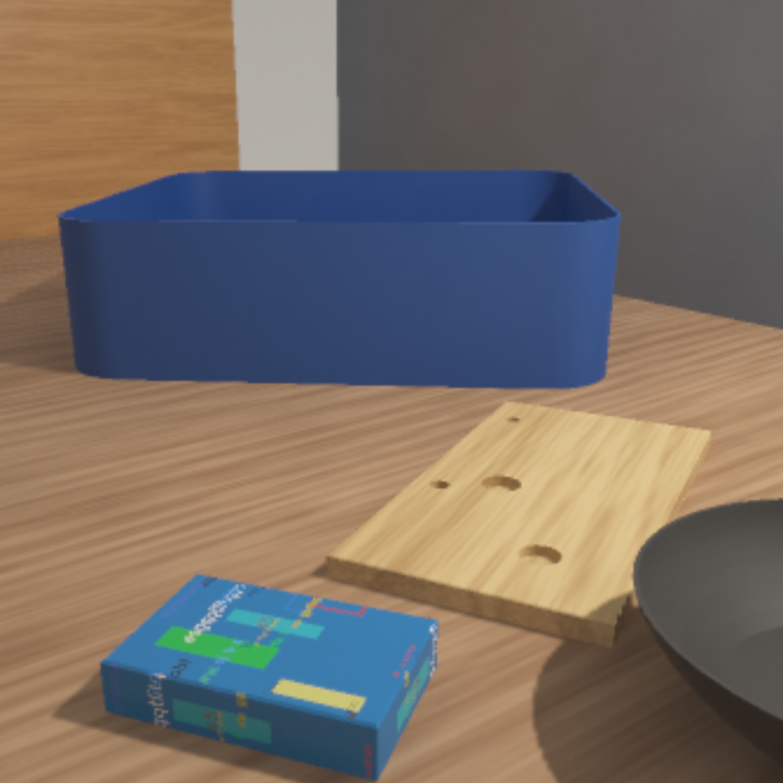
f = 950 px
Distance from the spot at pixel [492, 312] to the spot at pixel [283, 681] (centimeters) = 31
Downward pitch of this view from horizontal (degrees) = 18
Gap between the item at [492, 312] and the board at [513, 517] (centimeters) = 5
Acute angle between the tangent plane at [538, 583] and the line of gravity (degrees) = 90
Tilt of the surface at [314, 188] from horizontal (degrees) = 90
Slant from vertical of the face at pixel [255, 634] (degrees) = 90
